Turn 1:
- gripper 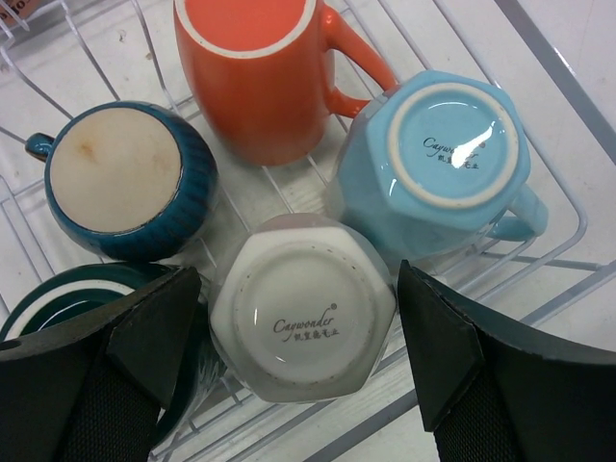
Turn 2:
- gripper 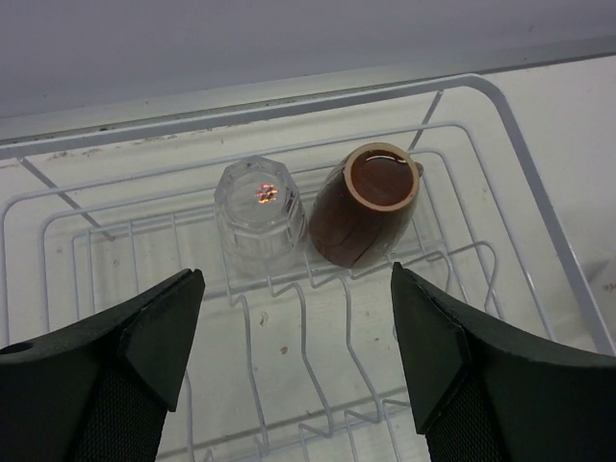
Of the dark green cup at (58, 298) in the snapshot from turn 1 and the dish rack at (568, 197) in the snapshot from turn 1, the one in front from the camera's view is the dark green cup.
